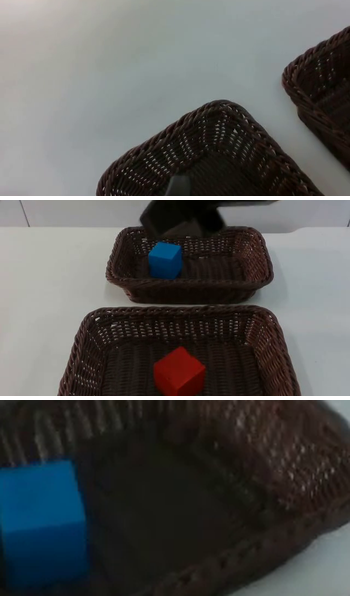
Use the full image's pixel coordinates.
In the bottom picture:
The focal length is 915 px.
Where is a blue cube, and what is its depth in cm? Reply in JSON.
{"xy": [38, 520], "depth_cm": 51.7}
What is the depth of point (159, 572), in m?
0.566
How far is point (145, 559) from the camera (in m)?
0.572
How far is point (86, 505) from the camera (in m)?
0.599
